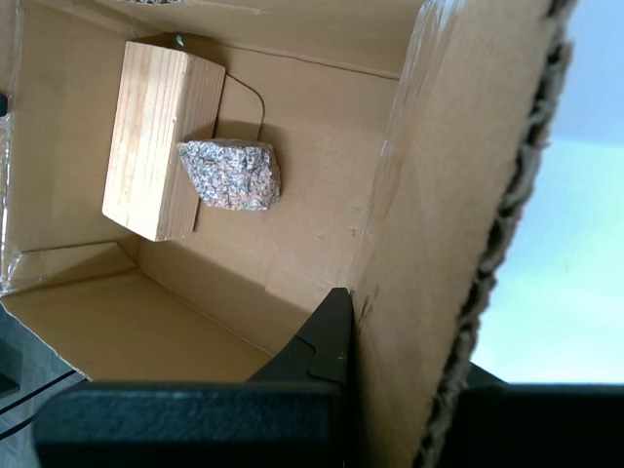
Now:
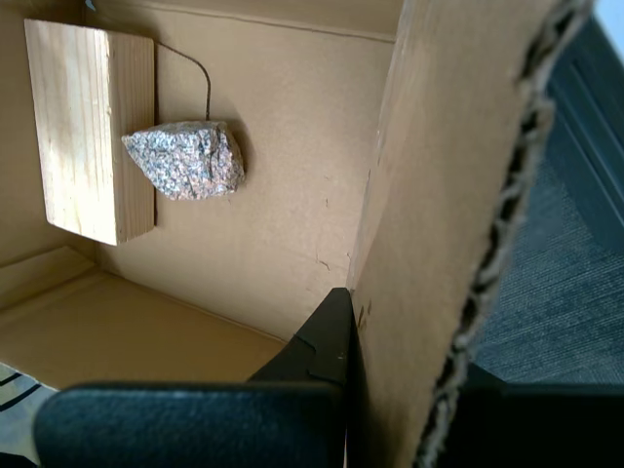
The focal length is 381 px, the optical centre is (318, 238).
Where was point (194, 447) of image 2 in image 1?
on the gripper
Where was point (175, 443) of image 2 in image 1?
on the gripper
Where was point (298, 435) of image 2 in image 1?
on the gripper
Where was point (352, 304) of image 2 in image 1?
on the gripper
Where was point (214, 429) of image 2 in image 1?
on the gripper
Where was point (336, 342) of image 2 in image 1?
on the gripper
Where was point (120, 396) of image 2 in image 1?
on the gripper
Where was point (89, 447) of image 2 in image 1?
on the gripper
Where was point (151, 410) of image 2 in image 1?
on the gripper
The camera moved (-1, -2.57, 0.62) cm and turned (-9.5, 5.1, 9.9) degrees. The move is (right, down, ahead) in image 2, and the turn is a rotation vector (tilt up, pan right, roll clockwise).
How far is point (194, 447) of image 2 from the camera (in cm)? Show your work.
In image 1: it moves with the camera, so can't triangulate
Estimated depth ≈ 3.6 cm
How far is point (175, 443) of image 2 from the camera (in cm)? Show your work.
In image 1: it moves with the camera, so can't triangulate
Estimated depth ≈ 3.6 cm
